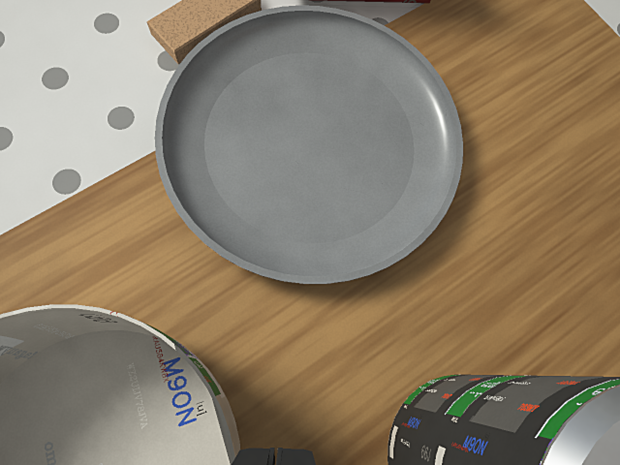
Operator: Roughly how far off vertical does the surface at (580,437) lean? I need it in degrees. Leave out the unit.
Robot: 45
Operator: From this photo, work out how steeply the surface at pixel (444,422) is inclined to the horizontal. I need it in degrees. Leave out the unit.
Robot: 90
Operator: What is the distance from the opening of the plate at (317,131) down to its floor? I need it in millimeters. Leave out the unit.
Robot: 11
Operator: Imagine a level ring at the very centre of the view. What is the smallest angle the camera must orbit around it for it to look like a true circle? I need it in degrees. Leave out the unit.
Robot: 17
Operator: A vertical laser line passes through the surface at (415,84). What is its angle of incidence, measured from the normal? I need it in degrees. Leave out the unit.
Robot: 23
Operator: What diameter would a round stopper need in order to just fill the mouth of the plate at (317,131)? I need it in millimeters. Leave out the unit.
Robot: 141
